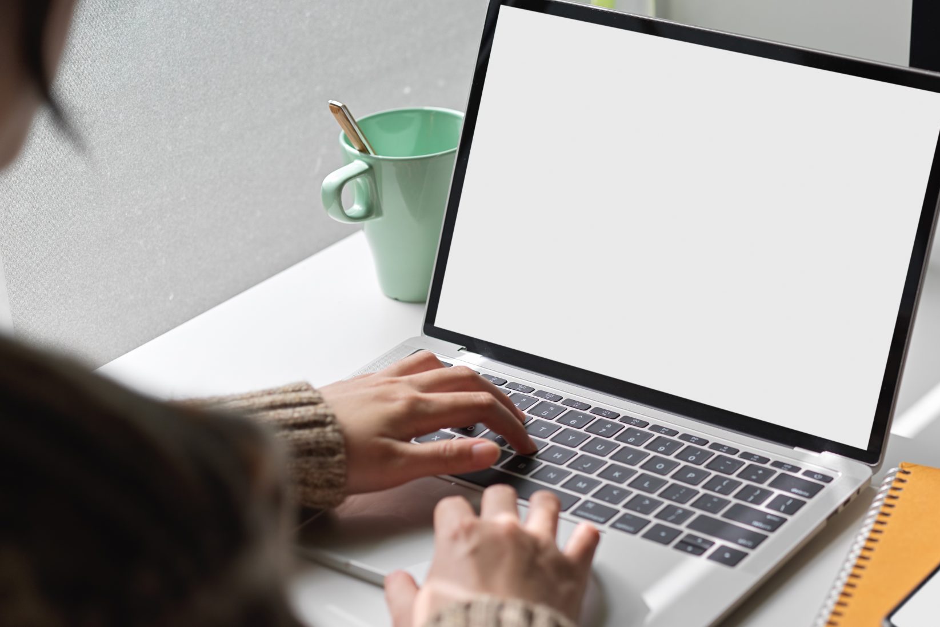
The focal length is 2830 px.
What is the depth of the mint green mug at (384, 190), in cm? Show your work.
Edges: (402, 107), (402, 302)
Physical size ≈ 10.5 cm
Size in pixels = 302 - 107 = 195 px
Distance = focal length × physical size / size in pixels = 2830 × 10.5 / 195 = 152.4 cm
